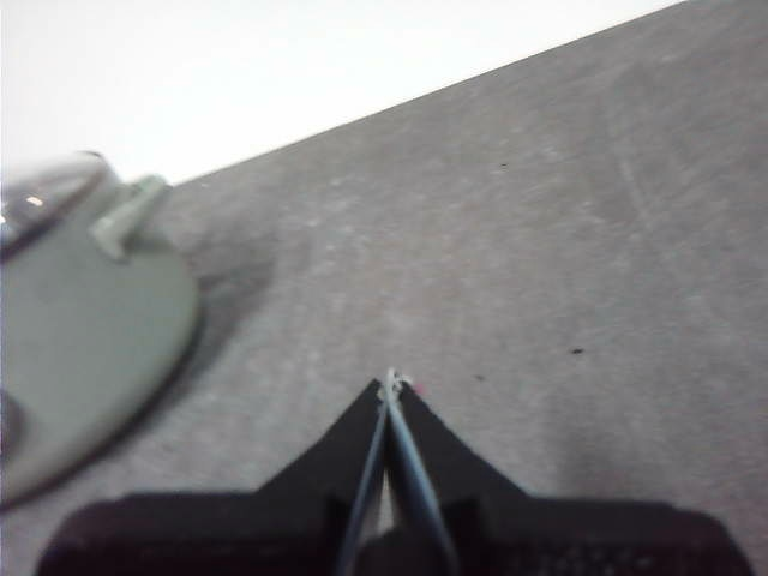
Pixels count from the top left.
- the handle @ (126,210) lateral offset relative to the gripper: left: 0.162m
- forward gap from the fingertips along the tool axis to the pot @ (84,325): 0.172m
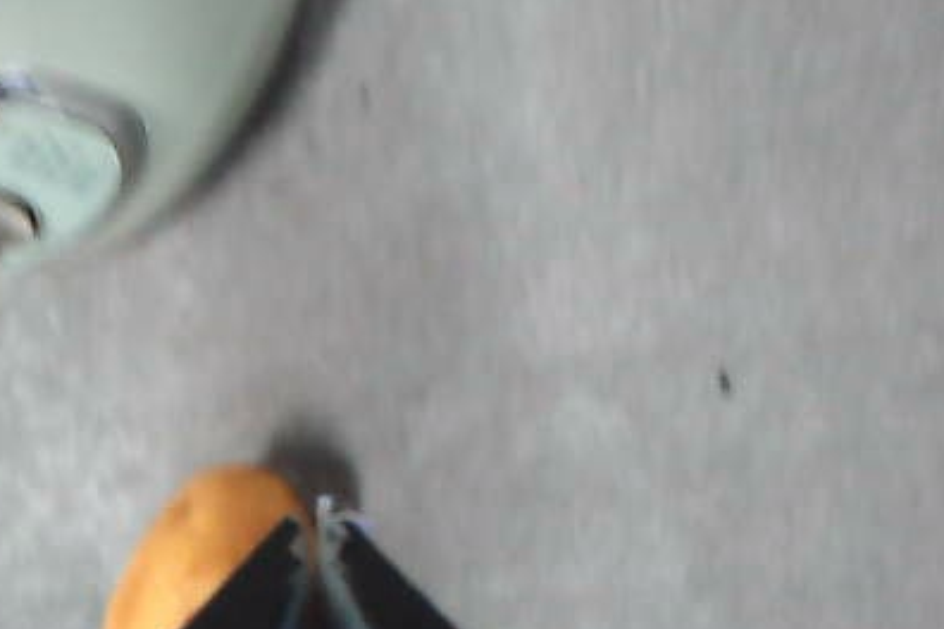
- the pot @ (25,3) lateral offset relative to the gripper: left: 0.088m
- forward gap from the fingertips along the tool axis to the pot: 0.214m
